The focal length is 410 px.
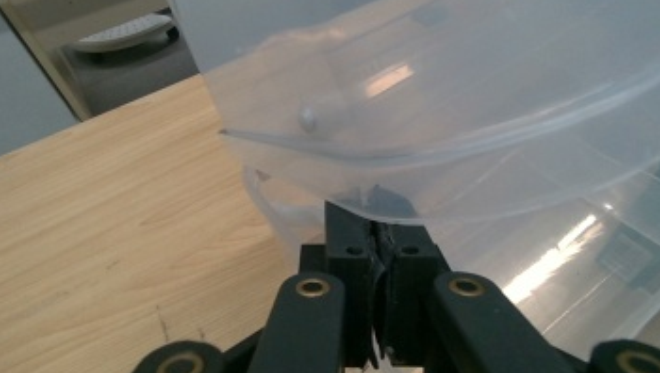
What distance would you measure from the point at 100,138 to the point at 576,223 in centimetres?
42.6

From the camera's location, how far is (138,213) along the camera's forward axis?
0.334 m

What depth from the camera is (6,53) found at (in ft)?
3.608

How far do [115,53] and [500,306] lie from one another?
2042 millimetres

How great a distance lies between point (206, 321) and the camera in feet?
0.868

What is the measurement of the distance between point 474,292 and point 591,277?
236 mm

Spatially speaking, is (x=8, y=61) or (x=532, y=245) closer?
(x=532, y=245)

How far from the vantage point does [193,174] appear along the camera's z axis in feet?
1.180

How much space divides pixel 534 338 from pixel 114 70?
1.930 meters

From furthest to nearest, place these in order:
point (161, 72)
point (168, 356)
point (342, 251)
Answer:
point (161, 72), point (342, 251), point (168, 356)

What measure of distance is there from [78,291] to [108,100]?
146.0 centimetres

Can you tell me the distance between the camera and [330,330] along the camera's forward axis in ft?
0.206

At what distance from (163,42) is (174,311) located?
5.875ft

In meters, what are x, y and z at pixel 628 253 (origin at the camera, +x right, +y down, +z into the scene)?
(0.194, 0.044, 0.267)

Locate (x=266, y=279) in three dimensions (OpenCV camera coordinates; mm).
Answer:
(-44, 65, 281)

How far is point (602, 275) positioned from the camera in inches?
10.20

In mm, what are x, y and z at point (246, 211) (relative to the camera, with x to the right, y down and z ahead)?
(-67, 20, 325)

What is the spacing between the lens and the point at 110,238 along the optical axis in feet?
1.048

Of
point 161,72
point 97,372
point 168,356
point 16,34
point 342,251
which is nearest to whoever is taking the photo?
point 168,356

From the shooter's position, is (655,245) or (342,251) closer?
(342,251)

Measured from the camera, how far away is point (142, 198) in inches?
13.60

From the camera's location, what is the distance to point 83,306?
28.0cm

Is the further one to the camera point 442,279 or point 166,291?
point 166,291
